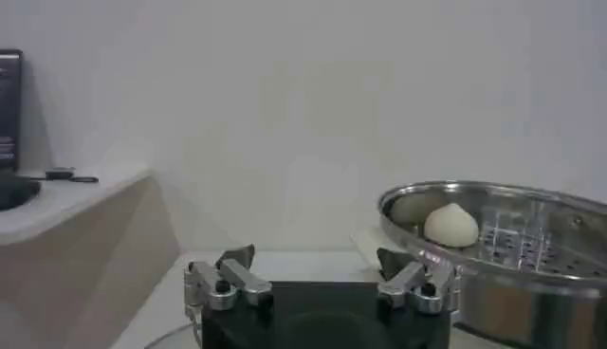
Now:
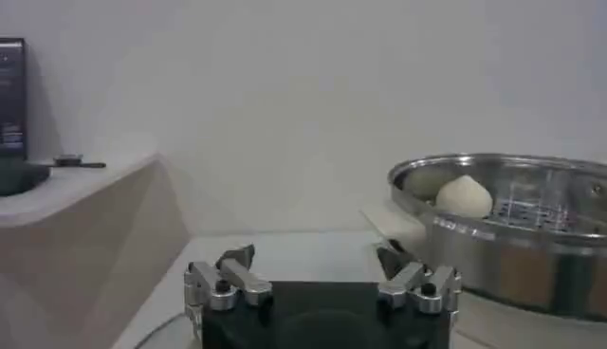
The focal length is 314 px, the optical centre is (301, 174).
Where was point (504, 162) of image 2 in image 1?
[490, 190]
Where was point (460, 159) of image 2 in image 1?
[448, 186]
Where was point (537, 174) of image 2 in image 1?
[522, 204]
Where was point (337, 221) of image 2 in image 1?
[327, 240]
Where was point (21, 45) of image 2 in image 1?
[18, 56]
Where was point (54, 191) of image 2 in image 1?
[45, 207]
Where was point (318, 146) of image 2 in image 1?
[311, 165]
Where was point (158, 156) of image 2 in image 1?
[151, 172]
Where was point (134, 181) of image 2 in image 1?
[126, 194]
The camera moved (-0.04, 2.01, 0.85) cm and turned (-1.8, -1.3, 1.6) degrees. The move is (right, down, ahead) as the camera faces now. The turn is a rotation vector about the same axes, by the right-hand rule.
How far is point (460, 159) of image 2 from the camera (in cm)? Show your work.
Match in image 1: (448, 186)
Lens distortion: small
Corrected for the turn = (448, 186) rotated by (1.8, 1.3, -1.6) degrees = (457, 172)
Parallax in y = 172 - 159 = 13 px
Pixels from centre = 172 - 174 = -2 px
Depth = (focal length * move down - pixels from centre * move ahead) / parallax = (314 * 2.01 - (-2) * 0.85) / 13 = (631.14 - (-1.7)) / 13 = 632.84 / 13 = 48.7 cm
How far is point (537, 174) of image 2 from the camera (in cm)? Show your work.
Match in image 1: (522, 204)
Lens distortion: small
Corrected for the turn = (522, 204) rotated by (1.8, 1.3, -1.6) degrees = (533, 188)
Parallax in y = 188 - 174 = 14 px
Pixels from centre = 188 - 174 = 14 px
Depth = (focal length * move down - pixels from centre * move ahead) / parallax = (314 * 2.01 - 14 * 0.85) / 14 = (631.14 - 11.9) / 14 = 619.24 / 14 = 44.2 cm
